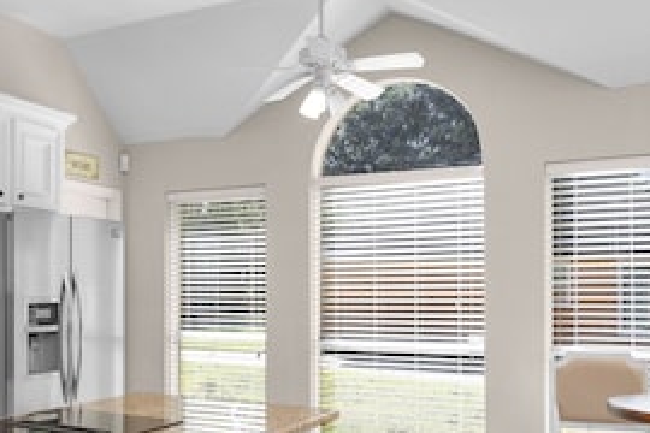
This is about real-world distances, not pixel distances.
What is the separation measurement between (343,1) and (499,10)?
845mm

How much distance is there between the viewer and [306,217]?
4895 mm

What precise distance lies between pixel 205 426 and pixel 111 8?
296cm

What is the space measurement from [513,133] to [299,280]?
1.56m

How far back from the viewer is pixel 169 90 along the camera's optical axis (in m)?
4.97

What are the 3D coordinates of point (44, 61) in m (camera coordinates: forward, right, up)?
(4.80, -1.82, 0.99)

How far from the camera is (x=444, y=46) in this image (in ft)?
15.2

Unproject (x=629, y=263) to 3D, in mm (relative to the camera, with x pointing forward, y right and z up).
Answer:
(4208, 1610, -276)

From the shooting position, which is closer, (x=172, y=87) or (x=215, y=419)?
(x=215, y=419)

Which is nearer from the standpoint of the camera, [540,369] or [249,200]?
[540,369]

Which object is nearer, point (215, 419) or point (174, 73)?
point (215, 419)

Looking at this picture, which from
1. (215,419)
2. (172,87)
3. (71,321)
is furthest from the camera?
(172,87)

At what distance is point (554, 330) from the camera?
4.30 meters

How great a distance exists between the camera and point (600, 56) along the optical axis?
409 cm

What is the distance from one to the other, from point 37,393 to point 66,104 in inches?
80.0

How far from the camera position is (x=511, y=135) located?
14.5 ft

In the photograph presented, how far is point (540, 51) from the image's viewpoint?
4164 millimetres

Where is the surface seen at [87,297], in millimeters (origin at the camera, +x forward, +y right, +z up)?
(4357, -1440, -490)

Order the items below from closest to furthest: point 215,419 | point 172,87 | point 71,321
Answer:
point 215,419, point 71,321, point 172,87

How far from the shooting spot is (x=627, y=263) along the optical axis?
166 inches

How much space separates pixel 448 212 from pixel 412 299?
22.3 inches

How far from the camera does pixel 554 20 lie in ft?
13.1

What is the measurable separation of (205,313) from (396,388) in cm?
148
